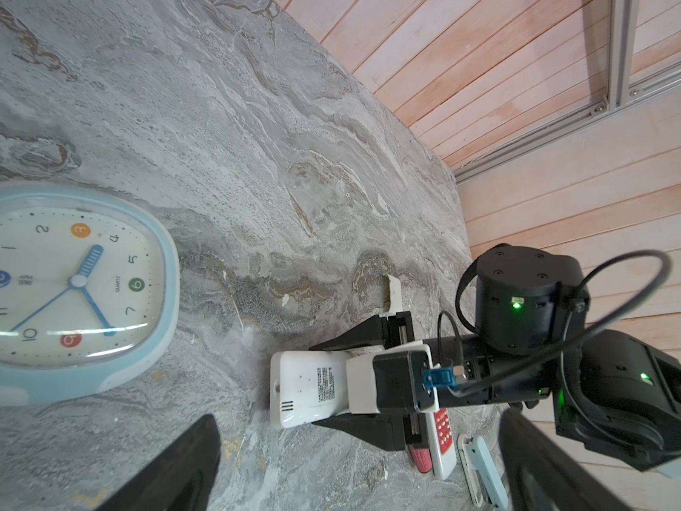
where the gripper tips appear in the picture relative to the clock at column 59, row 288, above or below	below
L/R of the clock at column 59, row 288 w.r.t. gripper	left
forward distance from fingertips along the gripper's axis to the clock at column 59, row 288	61 mm
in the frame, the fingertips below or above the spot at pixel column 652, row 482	above
